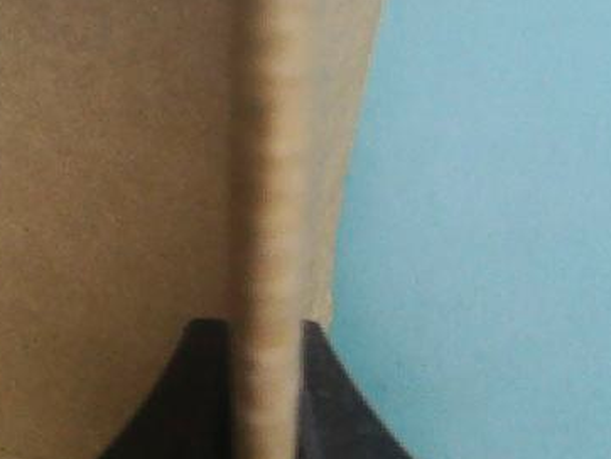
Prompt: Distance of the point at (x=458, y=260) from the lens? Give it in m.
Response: I'd say 0.304 m.

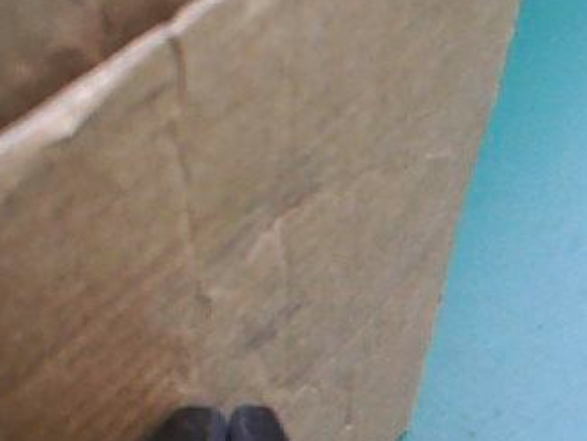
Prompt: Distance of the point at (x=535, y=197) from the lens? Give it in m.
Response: I'd say 0.295 m.

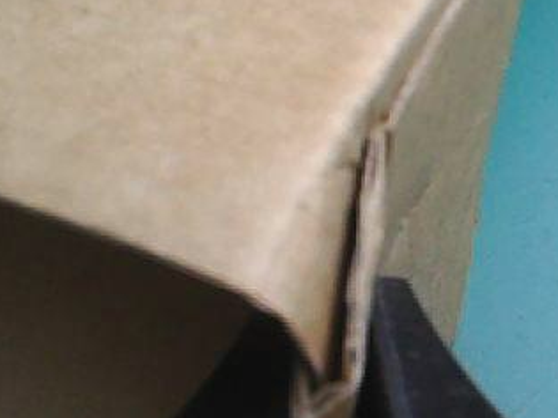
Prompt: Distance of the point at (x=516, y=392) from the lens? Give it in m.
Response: I'd say 0.272 m.

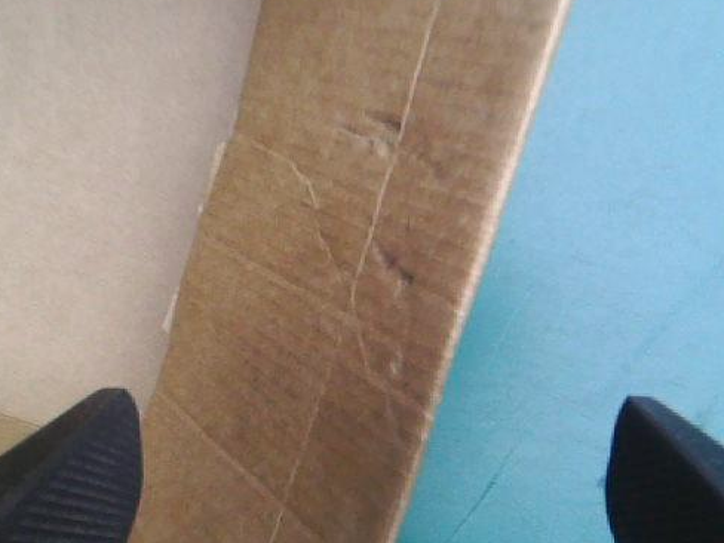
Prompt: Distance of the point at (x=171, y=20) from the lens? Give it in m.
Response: I'd say 0.238 m.

